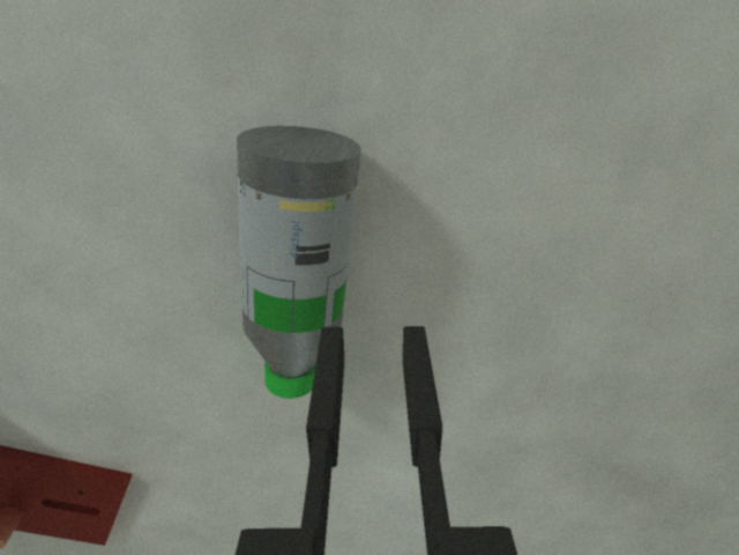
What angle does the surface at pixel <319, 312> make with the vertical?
About 60°
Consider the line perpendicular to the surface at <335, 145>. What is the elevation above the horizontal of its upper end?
About 0°
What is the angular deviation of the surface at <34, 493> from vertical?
About 90°
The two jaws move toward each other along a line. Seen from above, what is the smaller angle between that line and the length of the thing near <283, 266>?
About 82°
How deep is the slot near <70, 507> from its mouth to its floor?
About 0.3 centimetres
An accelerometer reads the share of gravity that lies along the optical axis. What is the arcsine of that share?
About 58°
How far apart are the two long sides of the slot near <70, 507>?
About 1.1 centimetres
